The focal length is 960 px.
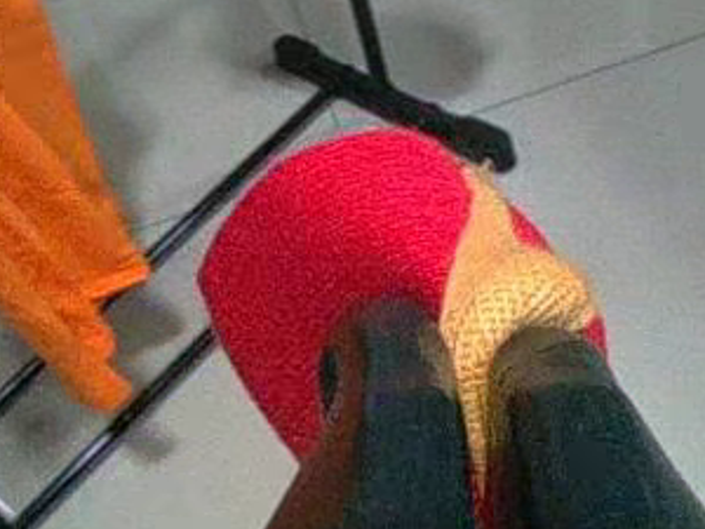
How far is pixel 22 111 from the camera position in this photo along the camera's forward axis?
766 millimetres

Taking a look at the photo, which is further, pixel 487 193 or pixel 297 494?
pixel 487 193

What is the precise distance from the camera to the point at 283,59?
3.797 ft

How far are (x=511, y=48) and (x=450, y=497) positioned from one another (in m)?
1.096

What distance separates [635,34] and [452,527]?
1101 mm

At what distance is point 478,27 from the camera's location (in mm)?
1144

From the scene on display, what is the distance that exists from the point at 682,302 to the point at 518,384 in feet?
2.856

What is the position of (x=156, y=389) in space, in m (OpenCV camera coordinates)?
(-0.197, 0.125, 0.960)

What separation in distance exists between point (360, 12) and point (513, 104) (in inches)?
8.10

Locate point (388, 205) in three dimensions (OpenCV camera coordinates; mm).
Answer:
(4, -7, 109)

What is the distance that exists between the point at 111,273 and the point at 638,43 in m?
0.643

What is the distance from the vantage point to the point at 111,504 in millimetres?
916

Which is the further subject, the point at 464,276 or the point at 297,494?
the point at 464,276

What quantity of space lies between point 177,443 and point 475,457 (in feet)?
2.887

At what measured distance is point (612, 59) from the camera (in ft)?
3.503

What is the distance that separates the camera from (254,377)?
135 millimetres

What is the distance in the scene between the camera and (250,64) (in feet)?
3.905

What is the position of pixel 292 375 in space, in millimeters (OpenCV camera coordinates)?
(-8, 15, 129)

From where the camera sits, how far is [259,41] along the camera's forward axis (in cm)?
121.0

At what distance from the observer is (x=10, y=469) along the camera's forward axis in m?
0.956
